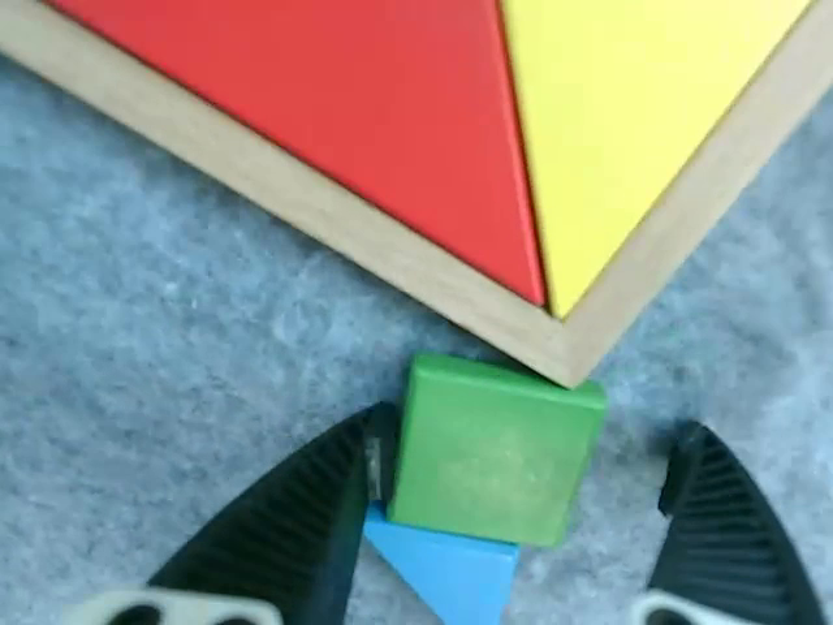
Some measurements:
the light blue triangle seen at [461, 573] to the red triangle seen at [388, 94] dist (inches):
4
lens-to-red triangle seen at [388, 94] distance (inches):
3
